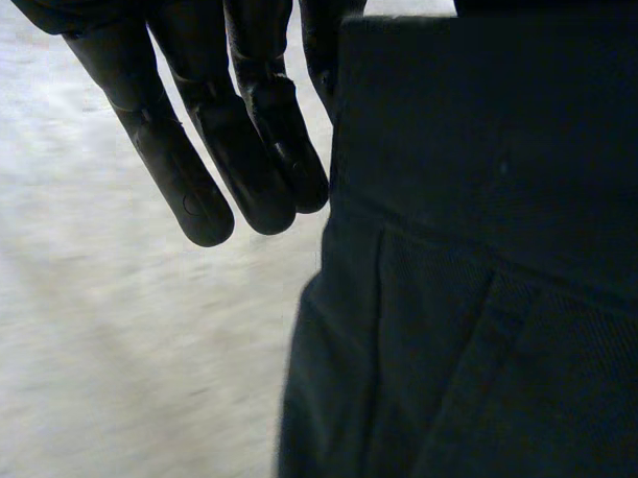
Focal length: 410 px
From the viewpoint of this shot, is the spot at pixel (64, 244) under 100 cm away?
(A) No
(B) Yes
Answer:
B
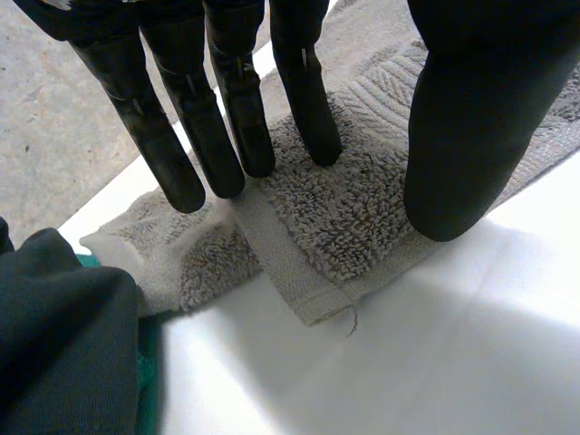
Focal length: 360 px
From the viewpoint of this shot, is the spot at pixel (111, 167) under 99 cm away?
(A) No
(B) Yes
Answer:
B
